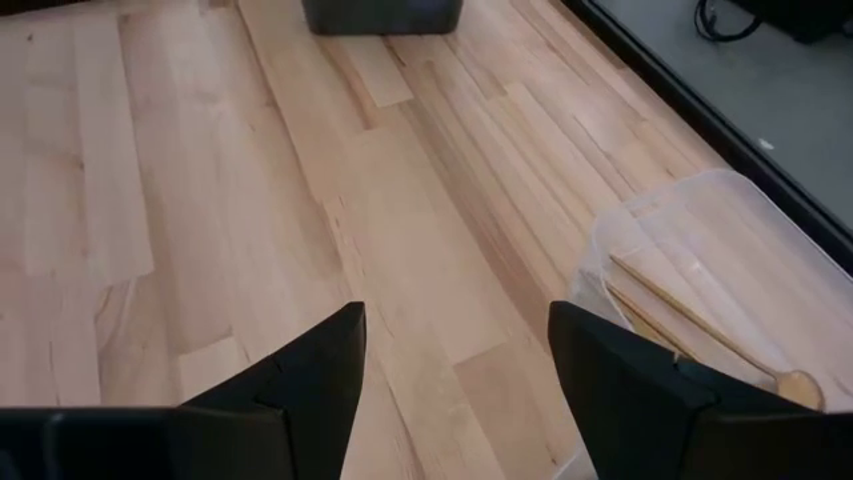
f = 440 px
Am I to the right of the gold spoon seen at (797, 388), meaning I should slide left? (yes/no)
No.
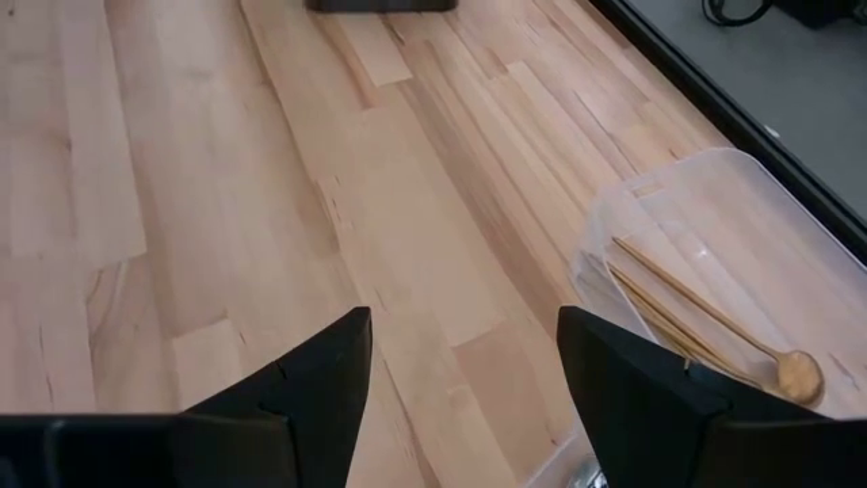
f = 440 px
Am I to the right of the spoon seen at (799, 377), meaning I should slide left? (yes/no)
No.
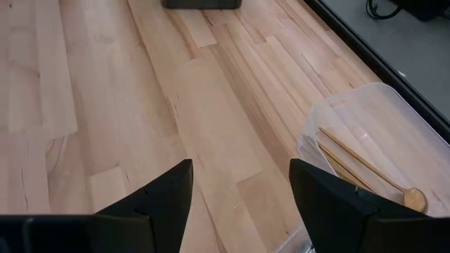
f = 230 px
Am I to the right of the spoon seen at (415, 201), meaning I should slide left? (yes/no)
No.
